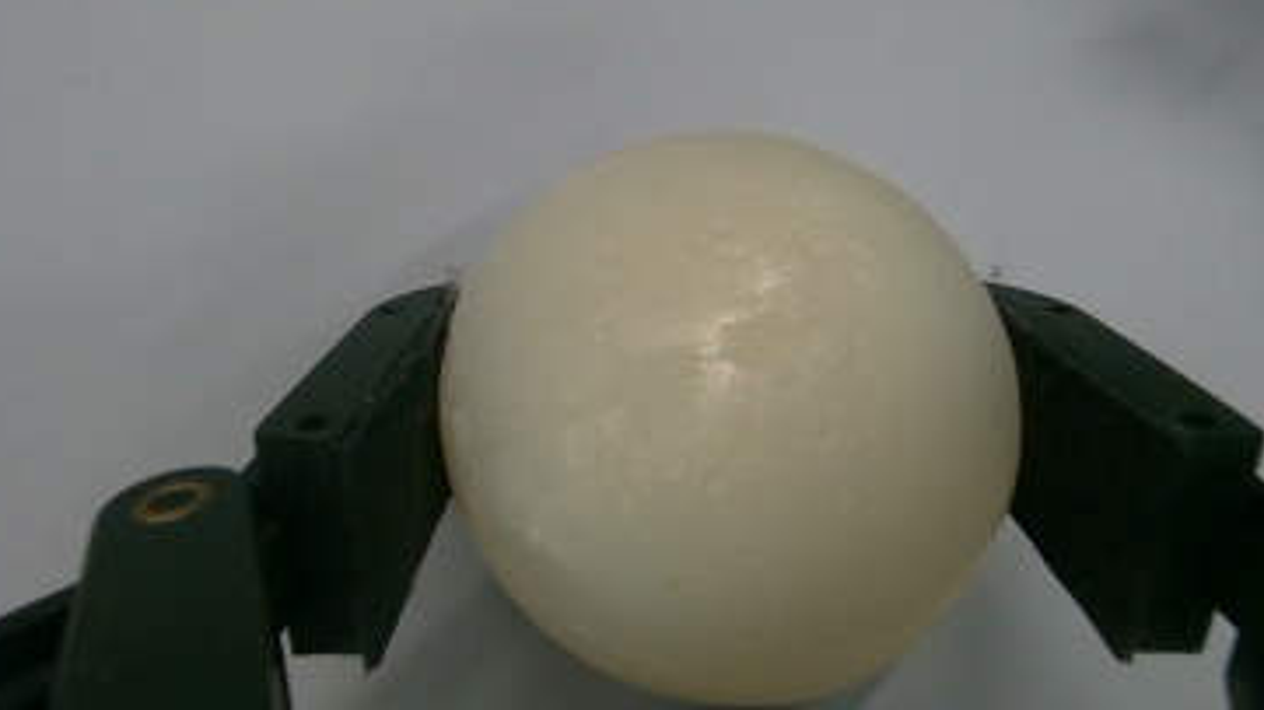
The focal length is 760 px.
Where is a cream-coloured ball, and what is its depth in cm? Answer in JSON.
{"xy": [733, 389], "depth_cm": 7.1}
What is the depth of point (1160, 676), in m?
0.095
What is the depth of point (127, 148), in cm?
13.8
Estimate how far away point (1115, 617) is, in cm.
7.2
